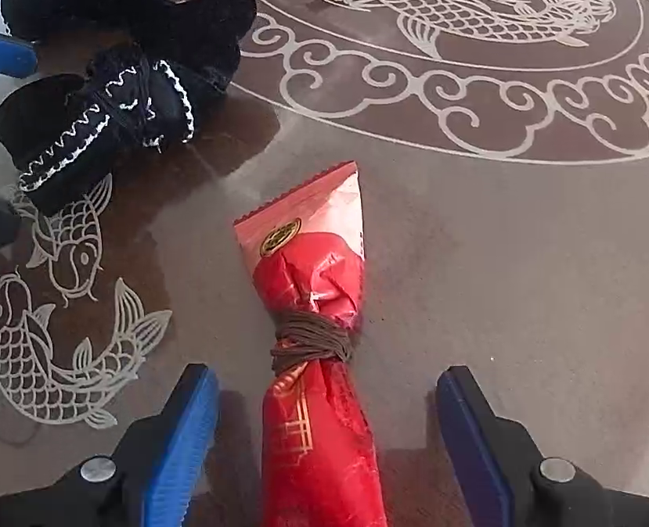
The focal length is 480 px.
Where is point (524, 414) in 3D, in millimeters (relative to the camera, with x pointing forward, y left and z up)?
(124, -57, -43)

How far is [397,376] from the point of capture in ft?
0.434

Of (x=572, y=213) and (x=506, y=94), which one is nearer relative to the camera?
(x=572, y=213)

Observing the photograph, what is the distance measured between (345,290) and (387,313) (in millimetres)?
25

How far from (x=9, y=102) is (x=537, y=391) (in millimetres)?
211

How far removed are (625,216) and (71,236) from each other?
203 mm

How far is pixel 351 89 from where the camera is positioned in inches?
7.20

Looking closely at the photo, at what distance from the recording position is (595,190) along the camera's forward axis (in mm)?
156

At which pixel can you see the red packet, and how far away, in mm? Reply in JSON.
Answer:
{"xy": [322, 419], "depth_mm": 103}

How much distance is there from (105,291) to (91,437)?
0.161 feet

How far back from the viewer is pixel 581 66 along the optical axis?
7.31 inches

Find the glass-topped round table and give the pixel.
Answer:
[588,216]

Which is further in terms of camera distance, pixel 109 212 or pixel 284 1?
pixel 284 1

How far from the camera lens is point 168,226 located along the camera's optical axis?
0.524ft

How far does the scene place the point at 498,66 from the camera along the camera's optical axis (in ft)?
0.611

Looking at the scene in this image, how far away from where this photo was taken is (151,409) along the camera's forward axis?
0.132 m

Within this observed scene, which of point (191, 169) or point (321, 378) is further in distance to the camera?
point (191, 169)

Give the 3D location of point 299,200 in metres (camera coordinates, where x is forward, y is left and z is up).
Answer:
(0.129, 0.007, 0.017)

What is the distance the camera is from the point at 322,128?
174mm
